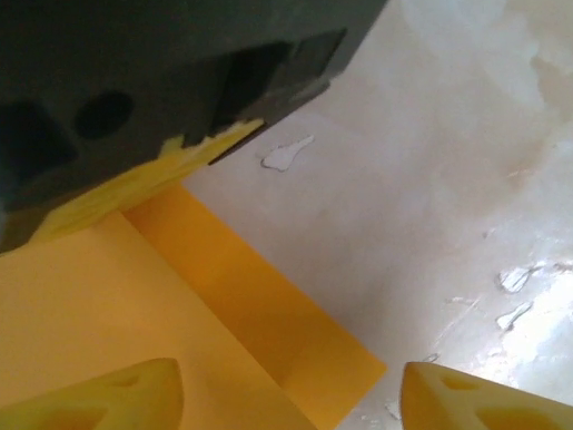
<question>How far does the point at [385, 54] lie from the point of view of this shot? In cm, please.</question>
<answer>12.4</answer>
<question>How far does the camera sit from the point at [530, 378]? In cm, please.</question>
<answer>11.7</answer>
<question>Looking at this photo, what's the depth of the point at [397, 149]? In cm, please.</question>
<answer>12.3</answer>
